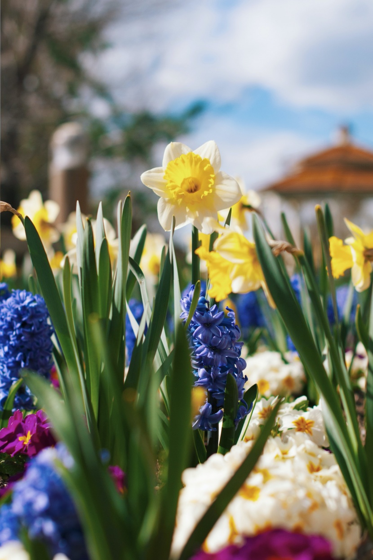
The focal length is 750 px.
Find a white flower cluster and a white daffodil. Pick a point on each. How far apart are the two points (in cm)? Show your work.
White flower cluster: pixel (275, 373), depth: about 102.4 cm
White daffodil: pixel (191, 186), depth: about 71.1 cm
Gap in the image plane: about 24.5 cm
Depth gap = 102.4 - 71.1 = 31.3 cm
Total distance = sqrt(gap in the image plane^2 + depth gap^2) = sqrt(24.5^2 + 31.3^2) = 39.7 cm
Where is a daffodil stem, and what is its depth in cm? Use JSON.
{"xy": [194, 256], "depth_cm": 74.0}
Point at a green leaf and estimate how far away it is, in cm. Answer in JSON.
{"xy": [50, 293], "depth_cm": 69.7}
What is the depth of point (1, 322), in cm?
85.3
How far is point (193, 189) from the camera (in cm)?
71.2
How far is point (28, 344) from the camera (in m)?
0.852
